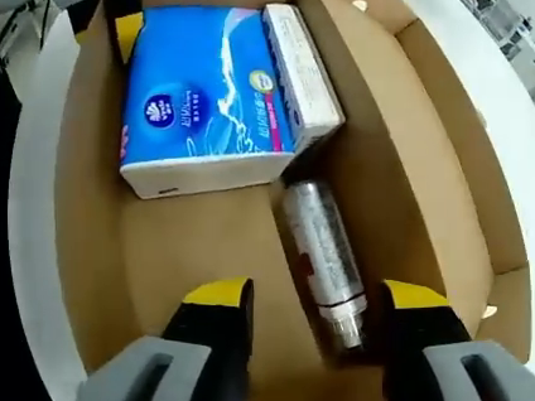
The blue tissue pack at pixel x=205, y=121 lies at roughly 5.1 inches from the camera.
In this image, the depth of the white carton at pixel x=312, y=102 is roughly 6.0 inches.
In reality, the slim silver bottle at pixel x=314, y=218 is 1.2 inches wide.
